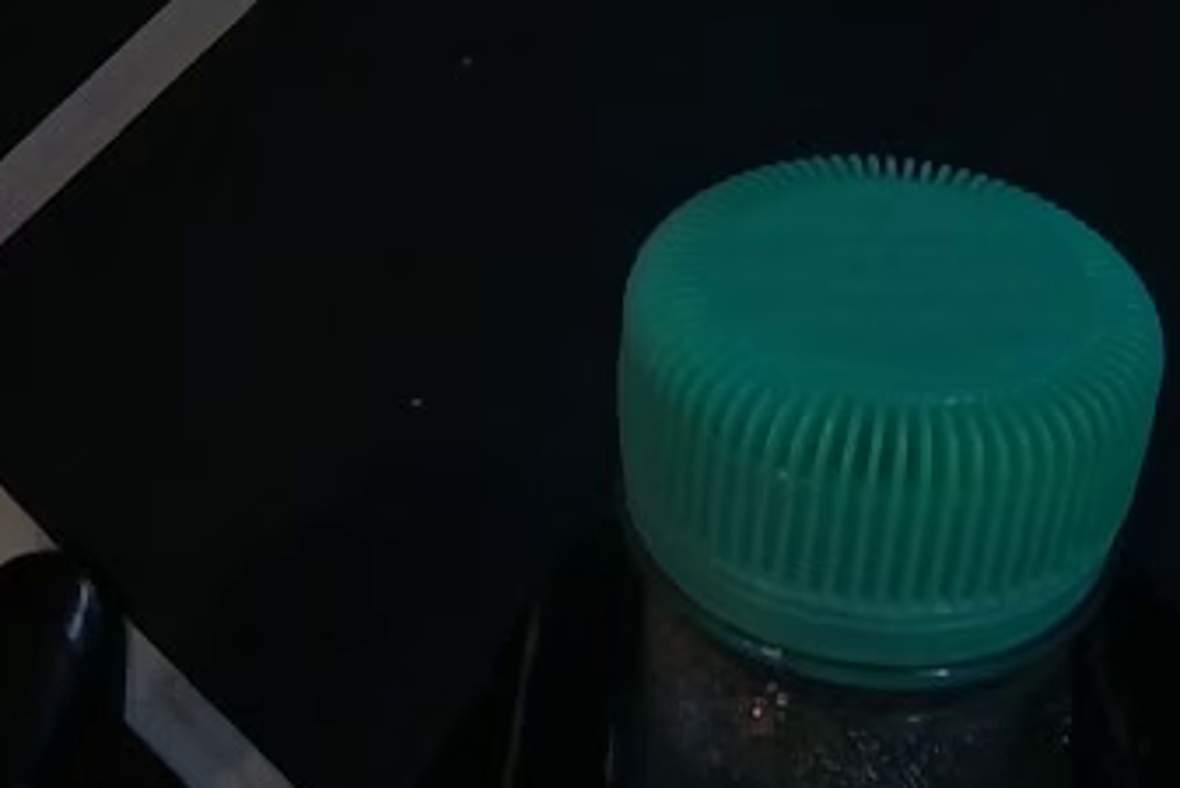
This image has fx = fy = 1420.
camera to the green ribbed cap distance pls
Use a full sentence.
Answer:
By my estimate, the green ribbed cap is 2.6 inches from the camera.
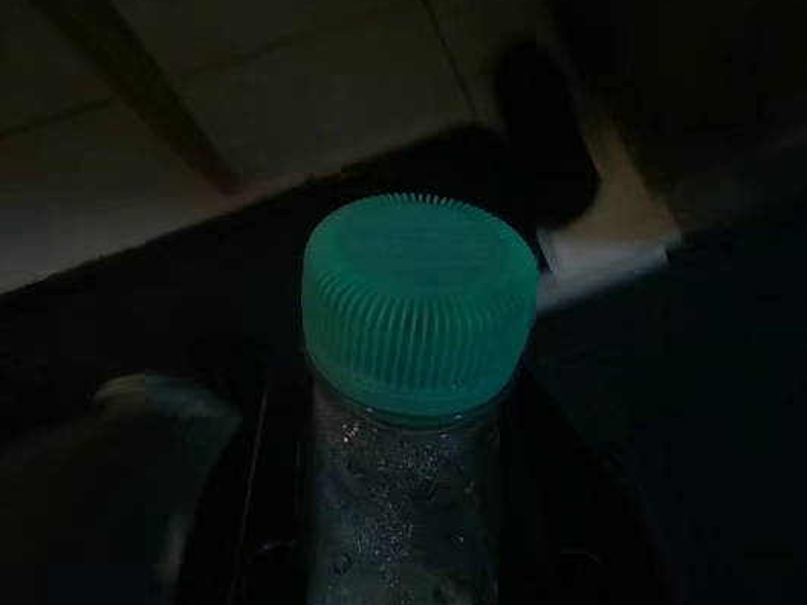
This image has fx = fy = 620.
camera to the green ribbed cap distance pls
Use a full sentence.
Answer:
By my estimate, the green ribbed cap is 2.7 inches from the camera.
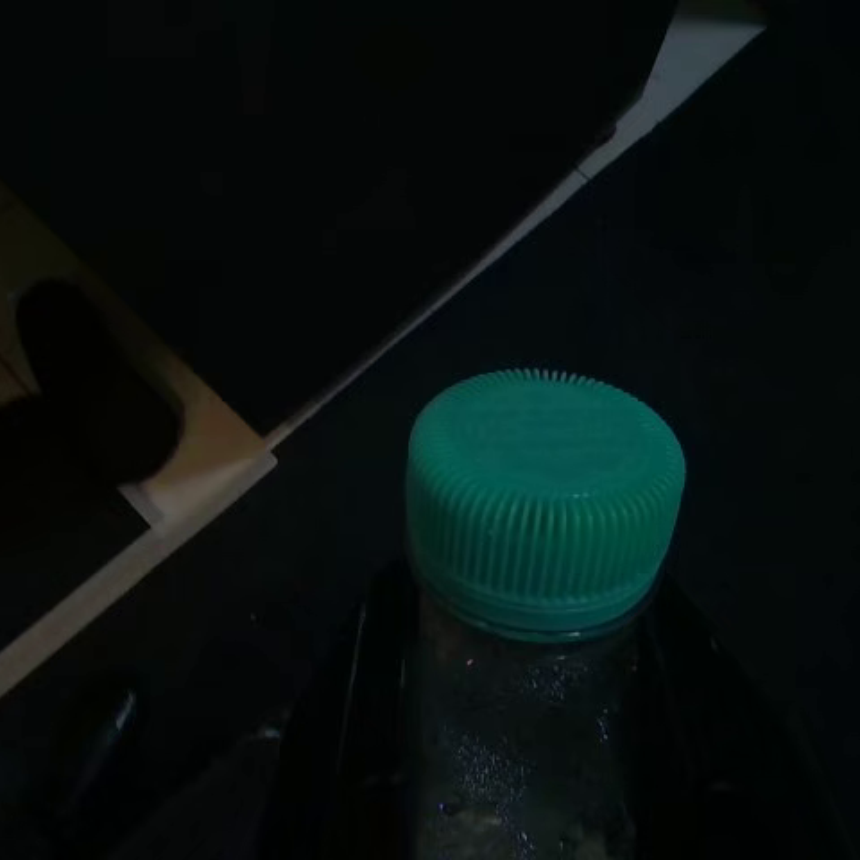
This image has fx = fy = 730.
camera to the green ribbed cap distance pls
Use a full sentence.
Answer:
By my estimate, the green ribbed cap is 2.7 inches from the camera.
